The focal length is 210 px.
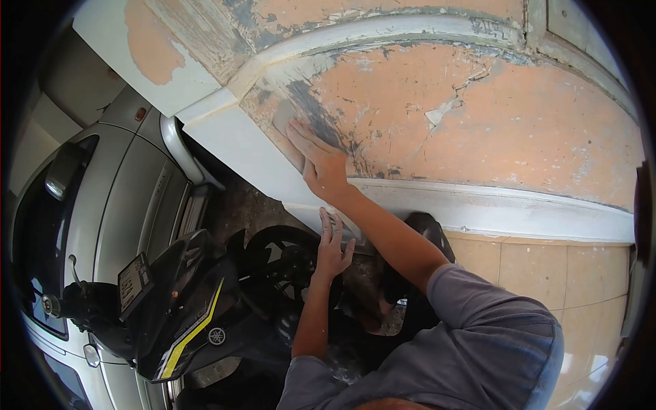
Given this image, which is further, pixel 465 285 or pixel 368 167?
pixel 368 167

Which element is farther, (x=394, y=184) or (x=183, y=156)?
(x=183, y=156)

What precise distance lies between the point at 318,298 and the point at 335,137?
1.164 feet

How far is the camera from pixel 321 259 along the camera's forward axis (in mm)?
502

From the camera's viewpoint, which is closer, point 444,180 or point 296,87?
point 296,87

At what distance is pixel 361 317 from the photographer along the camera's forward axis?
0.838m

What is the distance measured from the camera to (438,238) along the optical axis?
0.491 m

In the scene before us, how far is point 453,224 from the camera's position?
56.8 centimetres

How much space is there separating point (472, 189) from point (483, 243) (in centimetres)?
38.0

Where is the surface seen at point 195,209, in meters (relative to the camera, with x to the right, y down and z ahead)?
(-0.788, -0.022, 1.061)

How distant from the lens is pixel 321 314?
1.489 feet

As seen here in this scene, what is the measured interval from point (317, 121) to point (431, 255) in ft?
0.971

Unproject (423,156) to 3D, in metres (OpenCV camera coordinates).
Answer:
(0.165, -0.100, 0.335)

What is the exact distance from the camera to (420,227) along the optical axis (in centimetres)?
51.5

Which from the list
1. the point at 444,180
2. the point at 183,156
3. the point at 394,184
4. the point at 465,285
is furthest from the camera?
the point at 183,156

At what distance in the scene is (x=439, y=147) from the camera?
30.1cm

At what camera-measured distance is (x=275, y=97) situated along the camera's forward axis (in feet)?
0.838

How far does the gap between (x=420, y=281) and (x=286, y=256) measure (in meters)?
0.603

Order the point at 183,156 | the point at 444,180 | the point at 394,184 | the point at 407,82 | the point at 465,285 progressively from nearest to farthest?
the point at 407,82 → the point at 465,285 → the point at 444,180 → the point at 394,184 → the point at 183,156

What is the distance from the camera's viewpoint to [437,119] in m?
0.247

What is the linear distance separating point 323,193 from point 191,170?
3.345 ft

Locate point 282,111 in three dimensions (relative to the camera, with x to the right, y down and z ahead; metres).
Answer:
(-0.067, -0.149, 0.275)

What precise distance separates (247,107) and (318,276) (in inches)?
15.68
